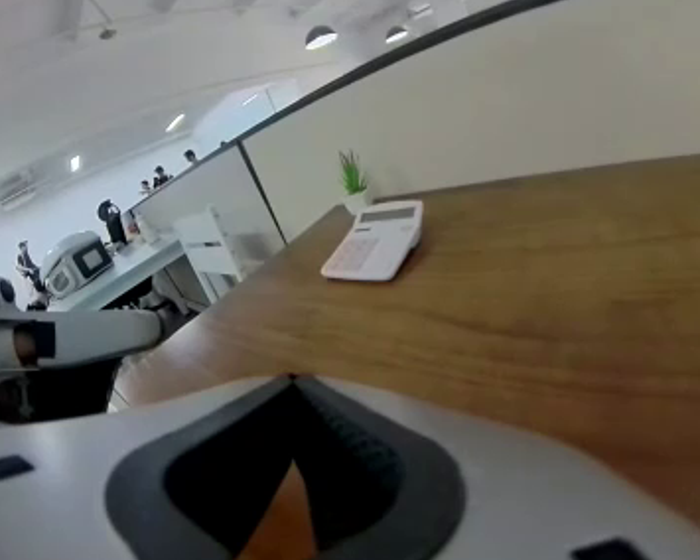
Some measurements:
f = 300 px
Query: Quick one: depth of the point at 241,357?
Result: It's about 332 mm away.
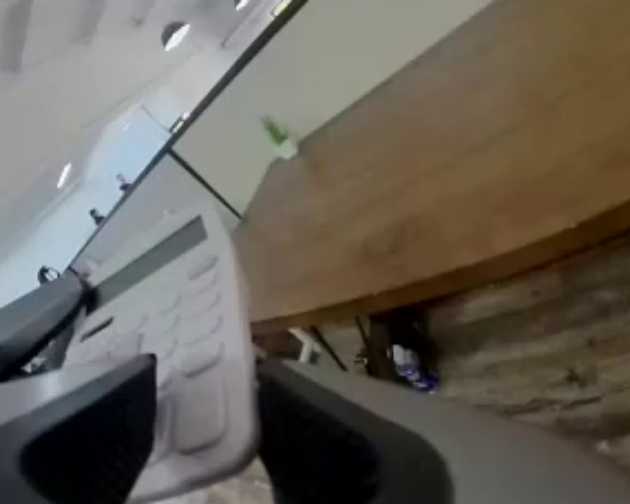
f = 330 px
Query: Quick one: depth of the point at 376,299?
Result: It's about 348 mm away.
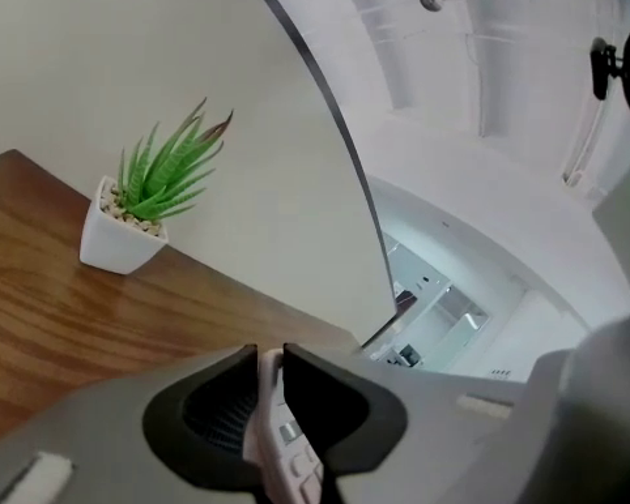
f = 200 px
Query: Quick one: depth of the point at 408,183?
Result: It's about 2864 mm away.
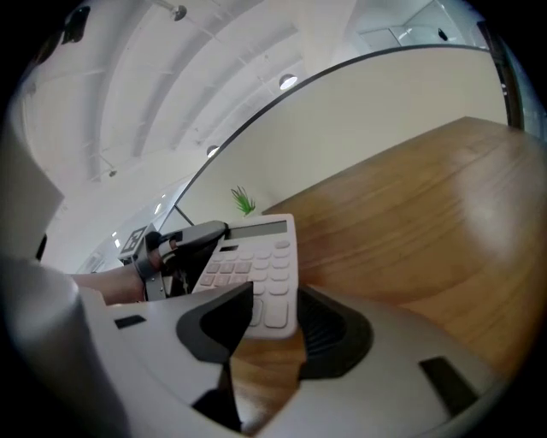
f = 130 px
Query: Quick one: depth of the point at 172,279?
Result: It's about 129 mm away.
